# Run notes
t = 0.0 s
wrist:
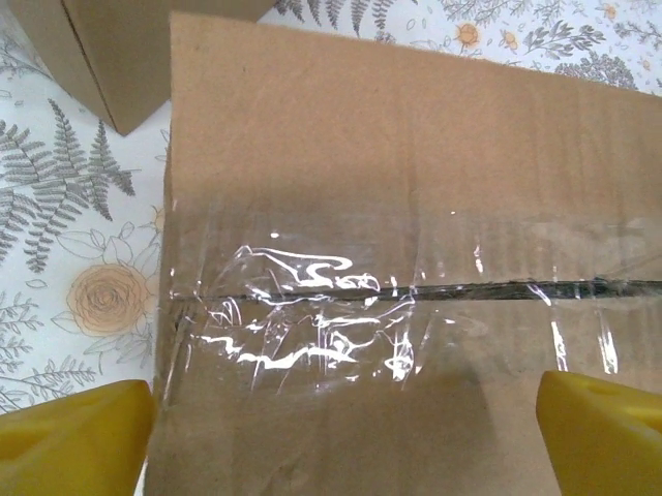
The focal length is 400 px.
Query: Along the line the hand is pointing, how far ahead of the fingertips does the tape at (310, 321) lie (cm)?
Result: 0.8 centimeters
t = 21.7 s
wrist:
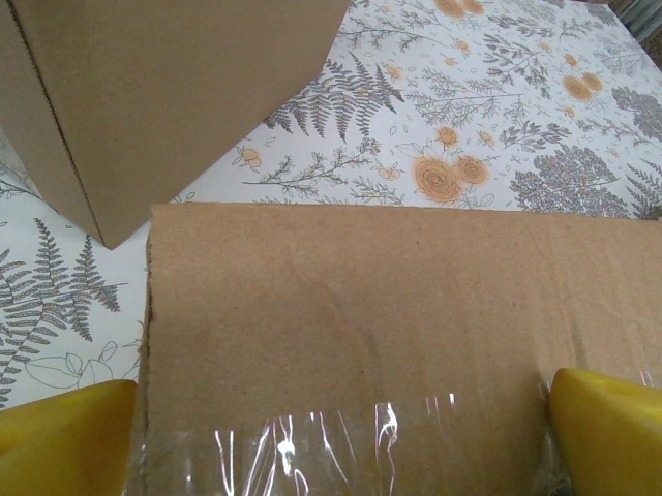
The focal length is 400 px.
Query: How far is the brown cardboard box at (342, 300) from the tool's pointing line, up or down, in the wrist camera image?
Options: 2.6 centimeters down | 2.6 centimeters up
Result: 2.6 centimeters up
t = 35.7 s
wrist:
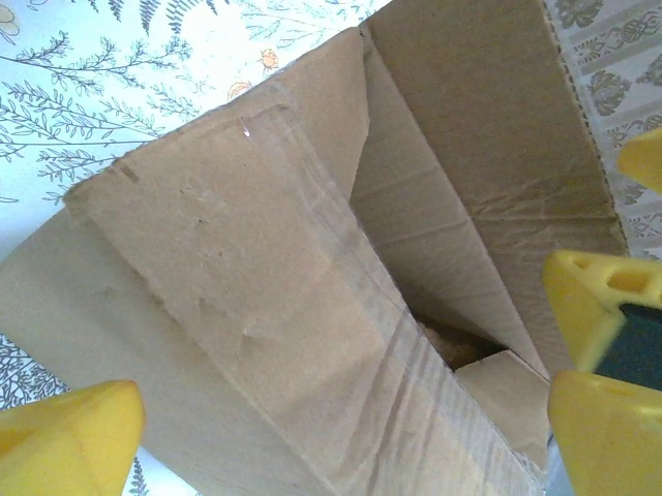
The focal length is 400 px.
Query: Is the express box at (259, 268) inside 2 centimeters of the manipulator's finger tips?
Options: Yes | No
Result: No
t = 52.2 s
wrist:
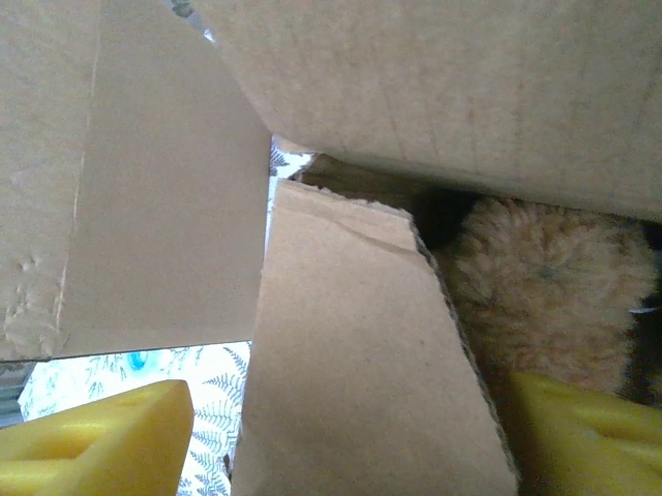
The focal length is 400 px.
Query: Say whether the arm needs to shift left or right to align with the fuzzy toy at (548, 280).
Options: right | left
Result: right
